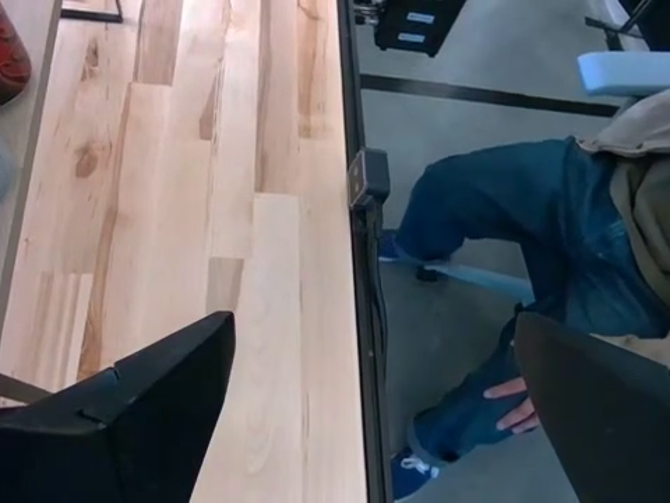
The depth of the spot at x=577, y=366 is 8.2cm.
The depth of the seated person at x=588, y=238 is 61.8cm.
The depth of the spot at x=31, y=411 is 6.1cm.
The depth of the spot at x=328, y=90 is 51.3cm.
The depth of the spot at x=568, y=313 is 63.9cm.
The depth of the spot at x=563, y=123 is 176.5cm.
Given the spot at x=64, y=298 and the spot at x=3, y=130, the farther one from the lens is the spot at x=64, y=298.
